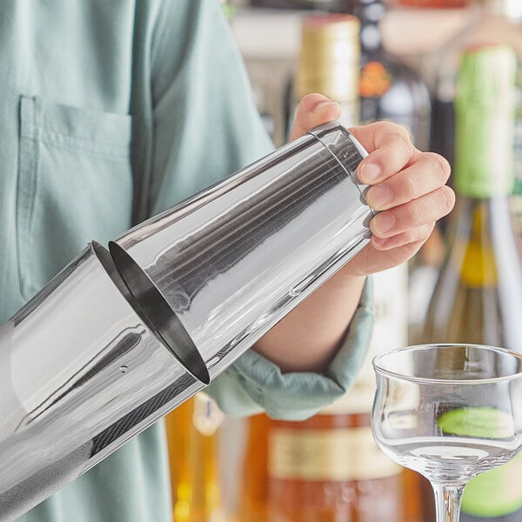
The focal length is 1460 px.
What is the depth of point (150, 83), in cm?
104.5
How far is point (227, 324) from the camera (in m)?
0.772
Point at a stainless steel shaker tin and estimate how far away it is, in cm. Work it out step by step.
Location: (253, 243)
Edge pixels: (170, 303), (363, 157)
Span in pixels = sqrt((363 - 170)^2 + (303 - 157)^2) = 242 px
True span: about 13.0 cm
Depth = focal length * true span / span in pixels = 1460 * 13.0 / 242 = 78.4 cm
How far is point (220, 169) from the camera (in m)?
1.042
